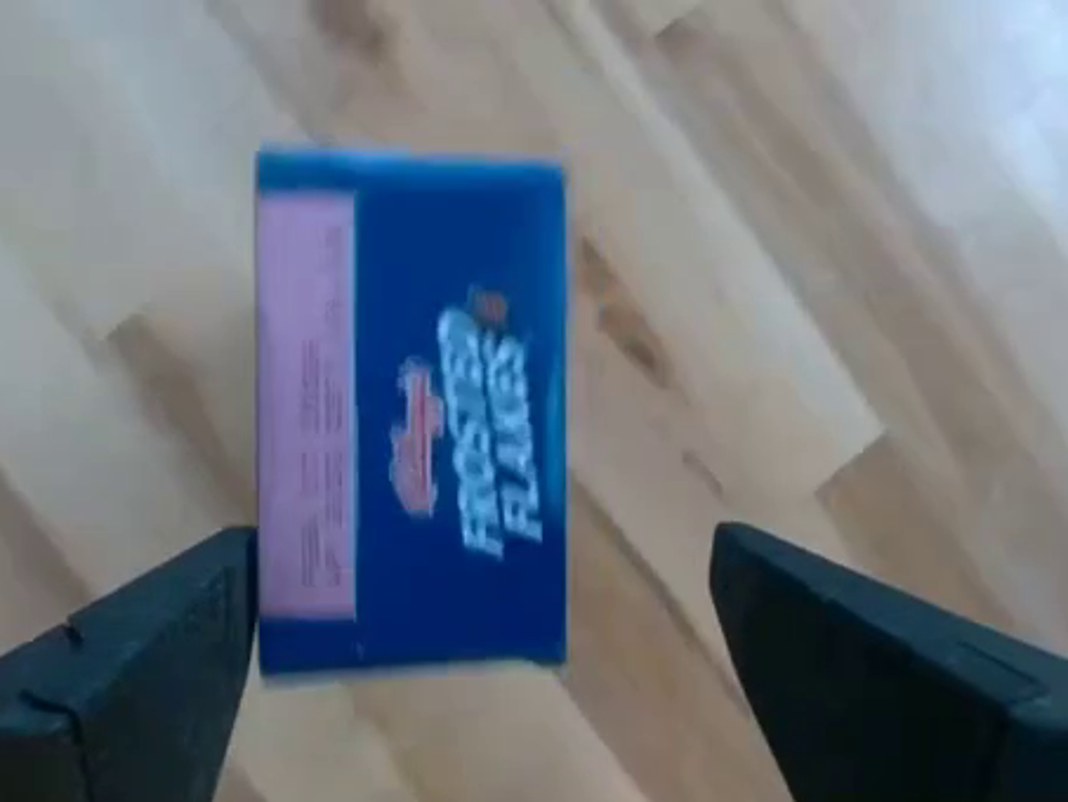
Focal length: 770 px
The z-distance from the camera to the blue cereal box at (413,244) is 102 mm.
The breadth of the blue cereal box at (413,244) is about 41 mm.
